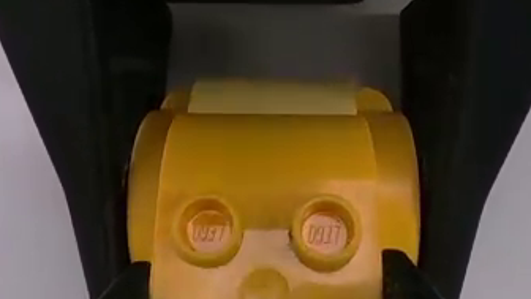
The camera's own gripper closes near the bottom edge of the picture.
fingertips to the yellow block, full move in tool frame pls
(Unit: millimeters) Answer: 0 mm to the right / 15 mm up / 0 mm forward
